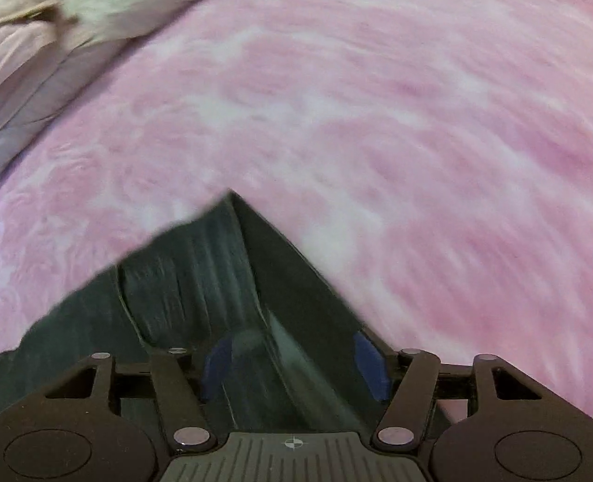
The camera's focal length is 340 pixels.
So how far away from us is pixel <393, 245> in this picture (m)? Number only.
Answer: 0.225
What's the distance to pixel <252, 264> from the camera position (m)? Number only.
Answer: 0.244
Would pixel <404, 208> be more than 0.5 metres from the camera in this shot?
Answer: no
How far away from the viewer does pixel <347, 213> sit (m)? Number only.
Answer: 0.248
